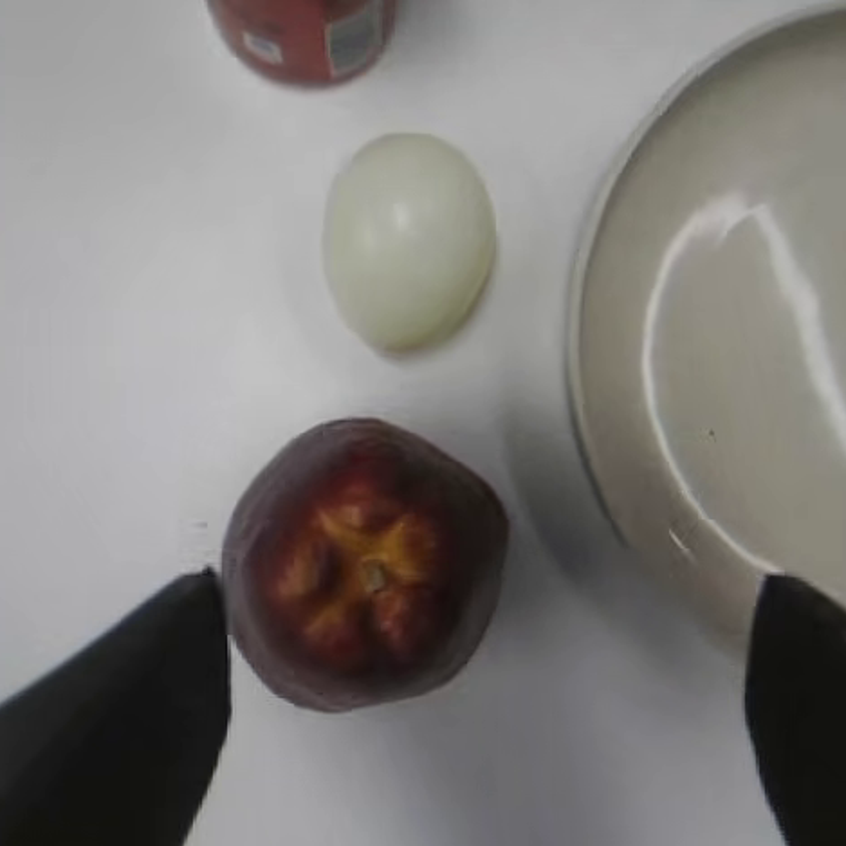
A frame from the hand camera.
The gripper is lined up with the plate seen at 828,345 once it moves 4 inches right and 0 inches up.
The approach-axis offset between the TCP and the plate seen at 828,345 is 5 inches.
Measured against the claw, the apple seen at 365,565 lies left.
